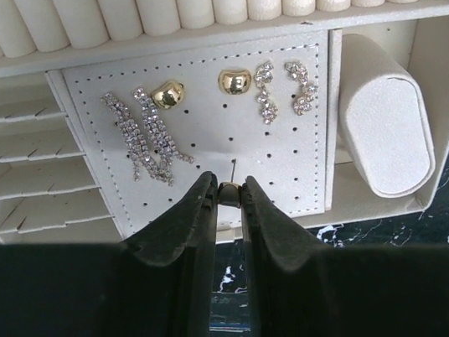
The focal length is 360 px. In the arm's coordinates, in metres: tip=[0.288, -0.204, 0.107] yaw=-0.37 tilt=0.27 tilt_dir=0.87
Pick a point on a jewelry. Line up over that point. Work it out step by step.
Jewelry: pixel (296, 69)
Spot straight below the gripper: (225, 157)
Offset right in the picture ≈ 0.029 m
Offset up in the picture ≈ 0.042 m
Picture right, in the arm's axes = (cos(yaw), sin(yaw)) = (cos(-0.37), sin(-0.37)) = (0.932, -0.362)
Picture up, in the arm's axes = (-sin(yaw), cos(yaw)) = (0.362, 0.932)
Move = offset right · picture right + offset up · picture up = 0.029 · (0.932, -0.362) + 0.042 · (0.362, 0.932) = (0.042, 0.029) m
New position = tip + move = (0.288, -0.204) + (0.042, 0.029) = (0.330, -0.175) m
Distance to move = √(0.042² + 0.029²) = 0.051 m
Lined up before the move (within 0.02 m)? 0.051 ≥ 0.02, so no
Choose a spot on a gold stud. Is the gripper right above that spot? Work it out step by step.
Gold stud: pixel (167, 95)
Spot straight below the gripper: (225, 157)
Offset right in the picture ≈ -0.022 m
Offset up in the picture ≈ 0.033 m
Picture right, in the arm's axes = (cos(yaw), sin(yaw)) = (cos(-0.37), sin(-0.37)) = (0.932, -0.362)
Picture up, in the arm's axes = (-sin(yaw), cos(yaw)) = (0.362, 0.932)
Move = offset right · picture right + offset up · picture up = -0.022 · (0.932, -0.362) + 0.033 · (0.362, 0.932) = (-0.009, 0.039) m
New position = tip + move = (0.288, -0.204) + (-0.009, 0.039) = (0.279, -0.165) m
Distance to move = √((-0.009)² + 0.039²) = 0.040 m
Lined up (within 0.02 m)? 0.040 ≥ 0.02, so no
